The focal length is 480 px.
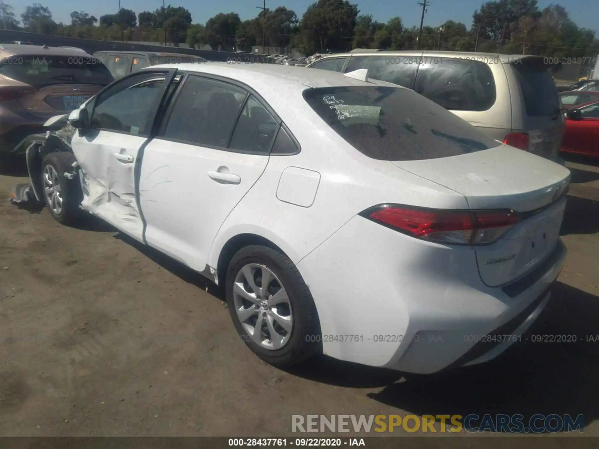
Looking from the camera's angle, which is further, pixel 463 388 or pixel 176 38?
pixel 176 38

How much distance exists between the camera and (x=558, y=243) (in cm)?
288

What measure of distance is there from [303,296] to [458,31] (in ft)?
206

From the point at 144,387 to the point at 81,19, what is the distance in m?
88.4

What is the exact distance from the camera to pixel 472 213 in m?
2.12

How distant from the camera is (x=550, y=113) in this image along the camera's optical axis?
538 cm

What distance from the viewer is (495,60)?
203 inches

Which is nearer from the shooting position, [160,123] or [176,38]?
[160,123]

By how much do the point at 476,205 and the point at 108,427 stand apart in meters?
2.08

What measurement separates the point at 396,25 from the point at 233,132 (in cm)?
6393

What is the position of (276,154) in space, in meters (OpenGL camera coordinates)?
(-0.13, 0.40, -2.69)

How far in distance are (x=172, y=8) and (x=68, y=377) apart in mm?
84107

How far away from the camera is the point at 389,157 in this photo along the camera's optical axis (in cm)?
245

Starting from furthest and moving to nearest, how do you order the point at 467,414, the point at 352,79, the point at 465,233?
the point at 352,79 > the point at 467,414 > the point at 465,233

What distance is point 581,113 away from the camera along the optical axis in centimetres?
897

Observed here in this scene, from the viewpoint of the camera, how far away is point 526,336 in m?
3.31

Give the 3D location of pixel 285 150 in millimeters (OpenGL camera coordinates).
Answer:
(-77, 411, -2654)

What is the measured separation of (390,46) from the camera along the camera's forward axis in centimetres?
5206

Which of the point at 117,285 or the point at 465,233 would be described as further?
the point at 117,285

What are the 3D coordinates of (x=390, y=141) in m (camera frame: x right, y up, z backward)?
(0.50, 0.46, -2.62)

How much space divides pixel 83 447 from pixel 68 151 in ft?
10.9

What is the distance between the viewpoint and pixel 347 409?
8.48ft

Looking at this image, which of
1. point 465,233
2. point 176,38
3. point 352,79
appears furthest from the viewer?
point 176,38
